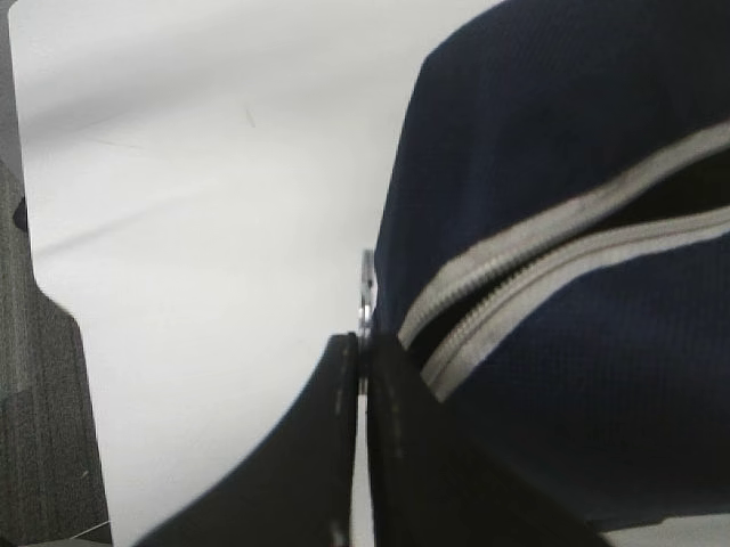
Q1. Which has the larger depth value, the point at (163, 112) or the point at (46, 313)?
A1. The farther one is the point at (46, 313).

Q2. How far is the point at (274, 91) from where the picture was taken? Give it in meters.
A2. The point at (274, 91) sits about 0.499 meters away.

Q3. Work out how far the point at (102, 194) is from the point at (75, 259). Give it in meters.
A3. I get 0.063 meters.

Q4. What depth does the camera see the point at (75, 259) at? Give it in meters.
A4. Estimated at 0.410 meters.

Q5. Which one is closer to the lens, the point at (57, 377) or the point at (89, 245), in this image?
A5. The point at (89, 245) is nearer.

Q6. Camera distance of the point at (102, 194)? Give it in meters.
A6. About 0.447 meters from the camera.

